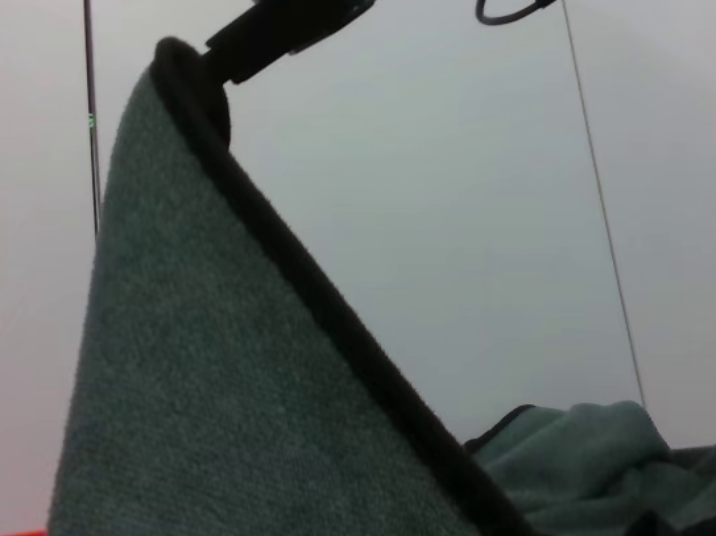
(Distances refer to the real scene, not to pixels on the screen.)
The straight-line distance between the point at column 516, row 128 and the point at column 346, row 249 is 17.8cm.
The photo places the point at column 644, row 414 at a depth of 43.9cm.
Of the point at column 346, row 249 and the point at column 596, row 84, the more remote from the camera is the point at column 596, row 84.
